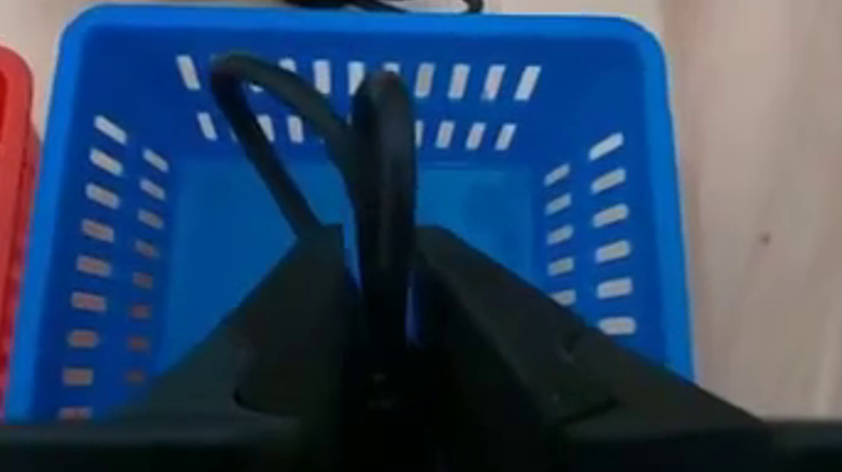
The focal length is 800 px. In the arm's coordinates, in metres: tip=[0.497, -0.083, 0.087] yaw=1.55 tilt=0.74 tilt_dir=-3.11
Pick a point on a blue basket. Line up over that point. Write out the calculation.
Blue basket: at (577, 195)
Going straight down, the gripper lands at: (385, 266)
Gap right in the picture ≈ 0.043 m
Gap up in the picture ≈ 0.027 m
Picture right, in the arm's axes = (cos(yaw), sin(yaw)) = (cos(1.55), sin(1.55)) = (0.021, 1.000)
Picture up, in the arm's axes = (-sin(yaw), cos(yaw)) = (-1.000, 0.021)
Move = gap right * picture right + gap up * picture up = 0.043 * (0.021, 1.000) + 0.027 * (-1.000, 0.021) = (-0.026, 0.044) m
Goal = tip + move = (0.497, -0.083) + (-0.026, 0.044) = (0.471, -0.039) m
Length of the move = sqrt((-0.026)^2 + 0.044^2) = 0.051 m
Lined up before moving (within 0.02 m)? 0.051 >= 0.02, so no
